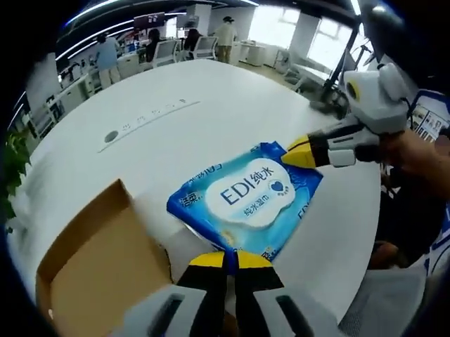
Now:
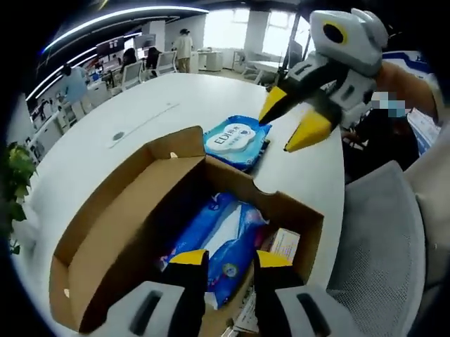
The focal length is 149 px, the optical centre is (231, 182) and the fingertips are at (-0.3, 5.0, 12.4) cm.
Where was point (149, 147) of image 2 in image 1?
[123, 184]
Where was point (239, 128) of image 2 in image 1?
[271, 172]
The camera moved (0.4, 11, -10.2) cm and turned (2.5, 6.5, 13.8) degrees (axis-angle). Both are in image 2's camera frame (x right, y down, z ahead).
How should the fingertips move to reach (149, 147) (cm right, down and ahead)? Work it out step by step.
Match in image 1: (123, 184)
Lens distortion: too large to triangulate
Depth by eye ~ 24.3 cm
Right of the camera ~ -15.5 cm
Down from the camera ~ -6.7 cm
Offset = (right, down, depth) - fingertips = (-15.5, -6.7, 24.3) - (-0.3, 5.0, 12.4) = (-15.2, -11.7, 11.9) cm
Between the fingers? no
